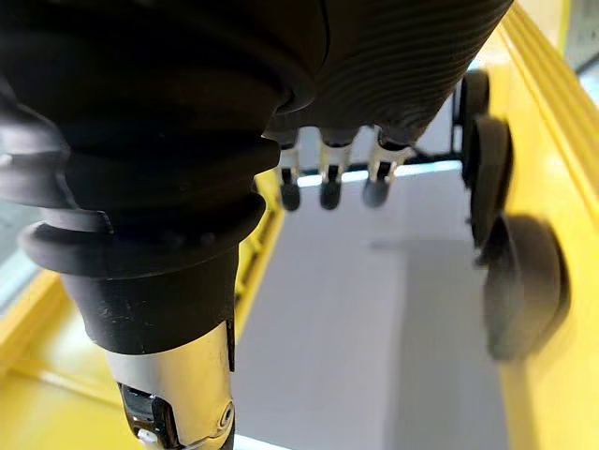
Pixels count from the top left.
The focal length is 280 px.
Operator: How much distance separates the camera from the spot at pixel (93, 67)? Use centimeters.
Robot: Its depth is about 3.9 cm.
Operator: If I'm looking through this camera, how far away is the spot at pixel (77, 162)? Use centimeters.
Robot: Roughly 4.6 cm.
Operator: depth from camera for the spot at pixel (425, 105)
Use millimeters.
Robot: I'd say 84 mm.
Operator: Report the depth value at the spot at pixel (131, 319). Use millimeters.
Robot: I'd say 69 mm.
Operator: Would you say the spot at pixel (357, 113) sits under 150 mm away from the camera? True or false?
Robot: true
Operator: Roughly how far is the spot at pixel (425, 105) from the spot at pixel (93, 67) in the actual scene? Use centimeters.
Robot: Looks like 8.2 cm.
